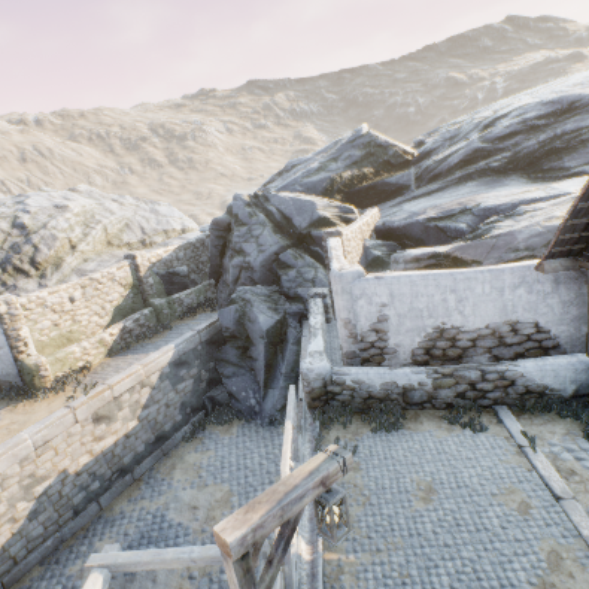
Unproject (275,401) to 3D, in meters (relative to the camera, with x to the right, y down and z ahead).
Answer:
(-0.75, 3.94, 17.20)

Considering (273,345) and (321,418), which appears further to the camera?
(273,345)

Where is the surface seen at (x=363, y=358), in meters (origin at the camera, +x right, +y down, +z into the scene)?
(1.58, 1.53, 11.26)

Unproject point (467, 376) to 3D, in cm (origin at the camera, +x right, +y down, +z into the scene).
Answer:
(367, 178, 1037)

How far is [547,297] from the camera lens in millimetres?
10043

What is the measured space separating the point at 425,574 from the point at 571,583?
1.81 m

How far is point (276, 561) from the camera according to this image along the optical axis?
421cm

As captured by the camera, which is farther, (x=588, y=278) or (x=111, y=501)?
(x=111, y=501)

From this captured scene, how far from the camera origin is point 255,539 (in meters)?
3.93

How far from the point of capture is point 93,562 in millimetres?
7954

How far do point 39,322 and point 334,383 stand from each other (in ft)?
36.4

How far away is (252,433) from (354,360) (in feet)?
24.2

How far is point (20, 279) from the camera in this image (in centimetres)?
2128

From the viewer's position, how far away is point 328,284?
1717 centimetres

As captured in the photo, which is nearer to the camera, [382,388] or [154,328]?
[382,388]

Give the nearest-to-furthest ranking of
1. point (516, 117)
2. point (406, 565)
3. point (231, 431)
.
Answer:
point (406, 565) < point (231, 431) < point (516, 117)

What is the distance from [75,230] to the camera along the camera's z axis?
25.0 meters

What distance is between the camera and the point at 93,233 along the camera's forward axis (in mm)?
25180

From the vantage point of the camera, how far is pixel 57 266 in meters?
22.2

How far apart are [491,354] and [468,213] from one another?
8.88 meters

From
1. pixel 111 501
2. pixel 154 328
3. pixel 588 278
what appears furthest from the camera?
pixel 154 328

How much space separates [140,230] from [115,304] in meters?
9.73

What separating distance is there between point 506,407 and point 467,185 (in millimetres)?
13745
